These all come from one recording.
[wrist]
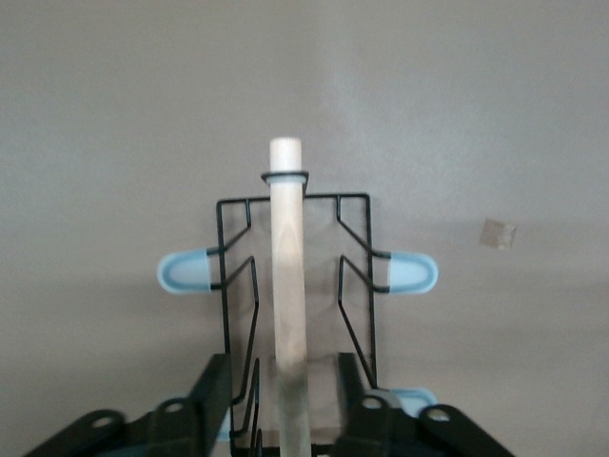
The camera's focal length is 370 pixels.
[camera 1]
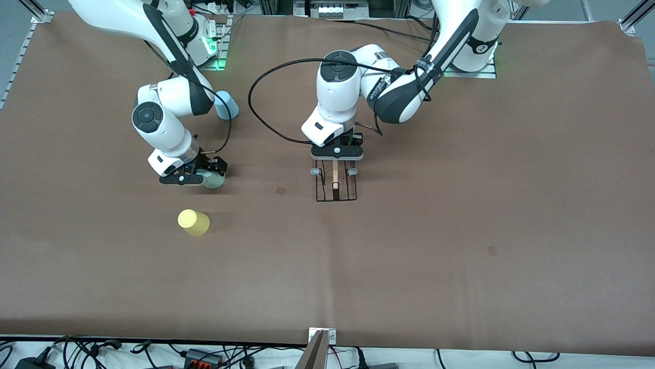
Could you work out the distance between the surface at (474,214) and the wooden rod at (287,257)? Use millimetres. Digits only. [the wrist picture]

240

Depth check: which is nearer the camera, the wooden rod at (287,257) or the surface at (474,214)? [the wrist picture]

wooden rod at (287,257)

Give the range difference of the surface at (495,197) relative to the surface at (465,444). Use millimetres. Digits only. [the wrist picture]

230

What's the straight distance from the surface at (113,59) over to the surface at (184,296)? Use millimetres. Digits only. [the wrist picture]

217

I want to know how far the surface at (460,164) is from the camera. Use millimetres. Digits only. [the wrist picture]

323

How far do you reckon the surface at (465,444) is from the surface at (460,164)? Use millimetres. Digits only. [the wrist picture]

273

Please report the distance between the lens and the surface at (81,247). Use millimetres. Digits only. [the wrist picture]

327

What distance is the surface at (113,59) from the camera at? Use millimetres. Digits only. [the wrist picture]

320

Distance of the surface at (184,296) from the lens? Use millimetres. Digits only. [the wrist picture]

329

